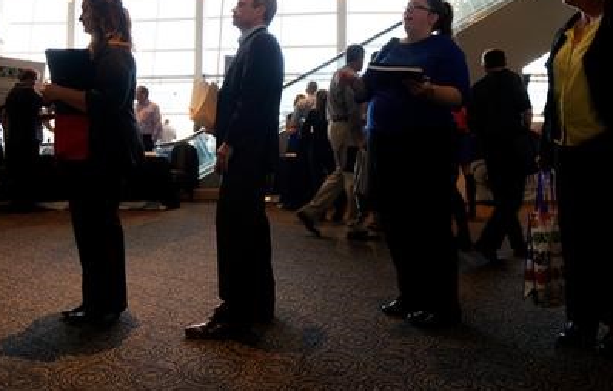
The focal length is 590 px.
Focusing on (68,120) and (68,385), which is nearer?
(68,385)

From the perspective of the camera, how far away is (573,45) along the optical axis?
2.34 m

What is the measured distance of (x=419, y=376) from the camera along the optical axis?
2.10 metres

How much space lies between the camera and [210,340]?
8.09 ft

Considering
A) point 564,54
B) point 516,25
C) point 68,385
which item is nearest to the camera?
point 68,385

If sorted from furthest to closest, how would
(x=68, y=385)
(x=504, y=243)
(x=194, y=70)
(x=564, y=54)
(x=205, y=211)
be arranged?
(x=194, y=70) → (x=205, y=211) → (x=504, y=243) → (x=564, y=54) → (x=68, y=385)

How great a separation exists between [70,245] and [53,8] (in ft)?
54.3

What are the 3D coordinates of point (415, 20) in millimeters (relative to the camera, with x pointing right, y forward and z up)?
(502, 2660, 812)

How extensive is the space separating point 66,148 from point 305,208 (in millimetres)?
3101

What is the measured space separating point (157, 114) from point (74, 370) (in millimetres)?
6418

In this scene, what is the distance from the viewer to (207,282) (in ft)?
11.5

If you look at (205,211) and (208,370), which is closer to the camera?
(208,370)

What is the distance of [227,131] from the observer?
2464 mm

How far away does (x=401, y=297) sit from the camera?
2.86 metres

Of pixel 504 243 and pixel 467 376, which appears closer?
pixel 467 376

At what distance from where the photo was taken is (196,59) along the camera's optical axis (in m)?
16.8

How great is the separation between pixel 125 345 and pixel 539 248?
1757 mm

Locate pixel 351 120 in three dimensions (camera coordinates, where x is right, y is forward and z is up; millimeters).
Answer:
(396, 5103, 663)

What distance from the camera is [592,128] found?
222 centimetres

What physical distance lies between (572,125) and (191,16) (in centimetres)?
1705

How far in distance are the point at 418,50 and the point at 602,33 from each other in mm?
779

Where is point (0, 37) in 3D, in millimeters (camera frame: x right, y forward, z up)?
(-5284, 9835, 2733)

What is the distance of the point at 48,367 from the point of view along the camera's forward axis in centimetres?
214
